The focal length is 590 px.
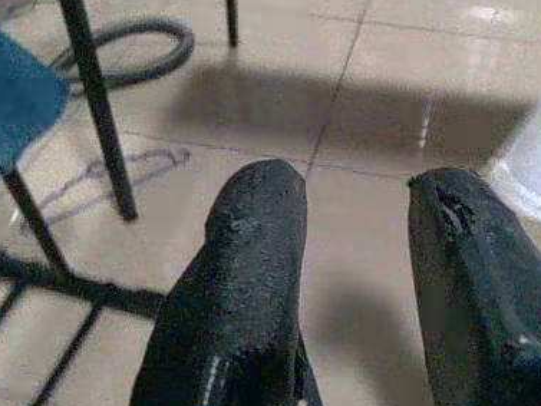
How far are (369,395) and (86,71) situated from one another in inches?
23.95

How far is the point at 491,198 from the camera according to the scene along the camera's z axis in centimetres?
7.9

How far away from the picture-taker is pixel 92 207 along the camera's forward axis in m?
1.109

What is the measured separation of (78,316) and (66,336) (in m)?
0.034

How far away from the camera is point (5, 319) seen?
95.6cm

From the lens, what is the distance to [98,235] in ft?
3.493

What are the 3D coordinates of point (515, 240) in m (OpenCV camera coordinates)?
(0.031, 0.005, 0.071)

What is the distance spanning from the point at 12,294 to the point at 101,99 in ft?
1.179

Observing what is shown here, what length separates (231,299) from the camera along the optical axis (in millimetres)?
66

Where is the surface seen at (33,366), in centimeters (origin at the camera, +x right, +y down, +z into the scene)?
(-34.7, 23.9, 90.4)

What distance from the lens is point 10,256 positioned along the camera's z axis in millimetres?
1035

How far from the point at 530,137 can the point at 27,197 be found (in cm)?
68.4

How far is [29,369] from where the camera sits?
0.902 meters

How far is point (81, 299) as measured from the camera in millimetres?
962

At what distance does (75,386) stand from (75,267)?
215 mm

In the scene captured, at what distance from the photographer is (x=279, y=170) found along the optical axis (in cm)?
9.5

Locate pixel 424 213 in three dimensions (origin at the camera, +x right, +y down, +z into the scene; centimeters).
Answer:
(2.2, 0.1, 8.2)

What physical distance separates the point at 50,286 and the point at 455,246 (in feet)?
3.228
